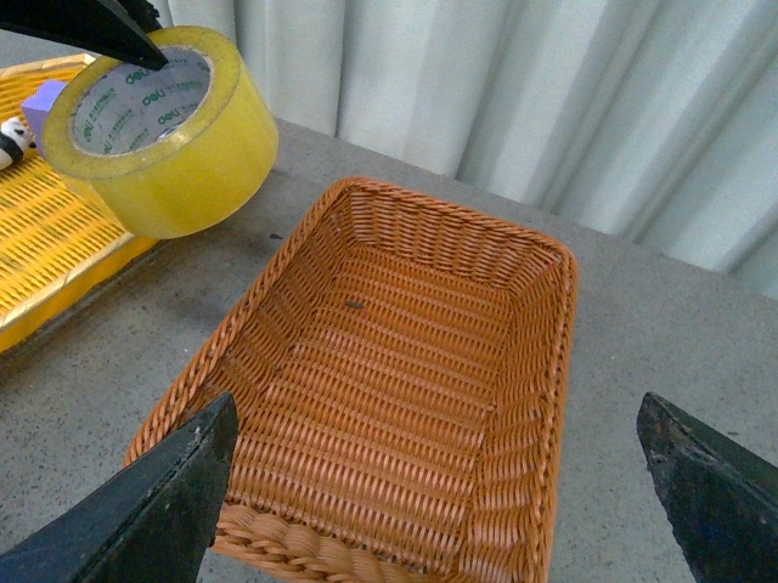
Operator: The tape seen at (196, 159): how far above or below the gripper axis, as the wrist camera sees it in centimetres? Reply in plain English.
Robot: Offset is 1.2 cm up.
Operator: Is 10 cm more than the distance from the fingertips to the empty basket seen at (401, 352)?
Robot: No.
Operator: right shift needed to reach the tape?
Robot: No.
